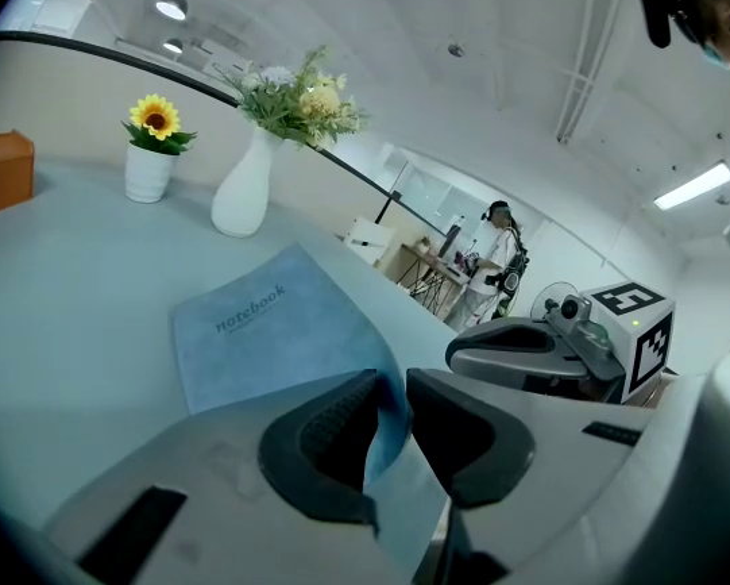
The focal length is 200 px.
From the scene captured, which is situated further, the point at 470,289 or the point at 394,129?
the point at 394,129

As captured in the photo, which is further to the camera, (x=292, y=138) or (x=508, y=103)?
(x=508, y=103)

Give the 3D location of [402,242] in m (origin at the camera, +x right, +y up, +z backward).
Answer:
(0.318, 0.424, -1.671)

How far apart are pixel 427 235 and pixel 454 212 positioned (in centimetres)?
257.8

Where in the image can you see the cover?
(275, 330)

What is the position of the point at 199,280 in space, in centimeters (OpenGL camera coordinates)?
(-21.3, 1.1, -22.8)

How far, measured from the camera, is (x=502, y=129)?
7.572 ft

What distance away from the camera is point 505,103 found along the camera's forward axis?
2130 millimetres

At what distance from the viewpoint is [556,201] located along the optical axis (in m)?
2.11

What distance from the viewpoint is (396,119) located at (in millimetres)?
3222

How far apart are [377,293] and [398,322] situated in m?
0.10

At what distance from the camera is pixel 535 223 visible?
8.259 feet

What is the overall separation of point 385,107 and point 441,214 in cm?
264.9

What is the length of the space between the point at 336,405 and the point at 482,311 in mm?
1934

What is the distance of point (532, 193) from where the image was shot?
2.30 meters

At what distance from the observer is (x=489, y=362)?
0.12m

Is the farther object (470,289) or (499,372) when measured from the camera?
(470,289)

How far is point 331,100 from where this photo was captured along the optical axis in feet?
0.84
